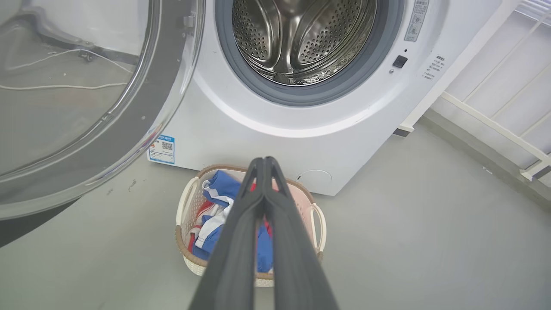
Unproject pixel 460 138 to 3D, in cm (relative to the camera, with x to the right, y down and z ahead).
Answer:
(133.1, -6.8, 145.2)

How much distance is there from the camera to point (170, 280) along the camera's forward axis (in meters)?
0.446

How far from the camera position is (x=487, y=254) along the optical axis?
2.588 feet

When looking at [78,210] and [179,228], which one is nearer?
[179,228]

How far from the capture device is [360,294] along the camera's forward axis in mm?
545

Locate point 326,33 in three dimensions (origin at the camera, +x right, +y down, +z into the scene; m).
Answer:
(0.196, -0.423, 0.772)

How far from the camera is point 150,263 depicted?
1.498 feet

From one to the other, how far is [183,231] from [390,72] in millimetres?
533

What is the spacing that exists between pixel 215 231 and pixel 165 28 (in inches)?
14.71

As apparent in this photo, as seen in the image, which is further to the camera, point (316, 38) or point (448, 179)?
point (448, 179)

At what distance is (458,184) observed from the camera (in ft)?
3.583

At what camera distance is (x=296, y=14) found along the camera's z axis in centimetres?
70.7

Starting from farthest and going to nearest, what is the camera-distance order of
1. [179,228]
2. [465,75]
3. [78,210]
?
[465,75]
[78,210]
[179,228]

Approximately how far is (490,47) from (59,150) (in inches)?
82.53

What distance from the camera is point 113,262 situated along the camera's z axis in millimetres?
436

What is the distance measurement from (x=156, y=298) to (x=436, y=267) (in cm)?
83.2

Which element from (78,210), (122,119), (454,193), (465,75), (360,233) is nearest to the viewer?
(122,119)

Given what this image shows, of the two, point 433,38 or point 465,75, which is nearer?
point 433,38

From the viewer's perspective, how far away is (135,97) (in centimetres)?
28.7

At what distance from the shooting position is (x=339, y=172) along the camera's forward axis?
64.0cm

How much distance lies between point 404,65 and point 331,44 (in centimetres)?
42.0

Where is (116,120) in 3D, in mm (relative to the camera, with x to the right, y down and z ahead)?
(-209, -37, 275)

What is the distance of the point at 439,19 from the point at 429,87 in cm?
13.5
